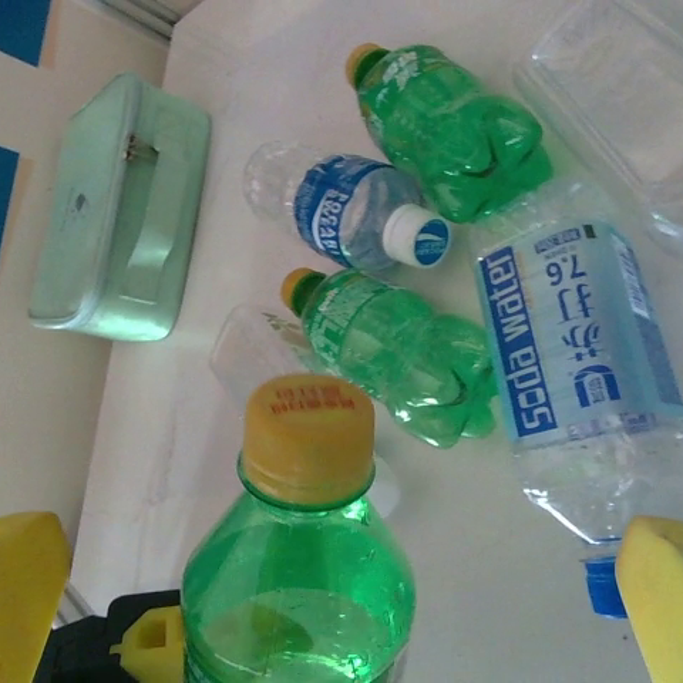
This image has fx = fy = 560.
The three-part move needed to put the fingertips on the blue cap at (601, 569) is 9.1cm to the right, 8.6cm down and 6.9cm forward.
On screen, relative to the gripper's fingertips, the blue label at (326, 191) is higher.
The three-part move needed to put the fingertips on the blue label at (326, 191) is 0.8cm to the left, 0.7cm up and 24.7cm forward.
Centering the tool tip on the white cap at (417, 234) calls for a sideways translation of 3.8cm to the right.
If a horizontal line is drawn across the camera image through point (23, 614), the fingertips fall above it.
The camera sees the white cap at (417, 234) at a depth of 28.1cm.
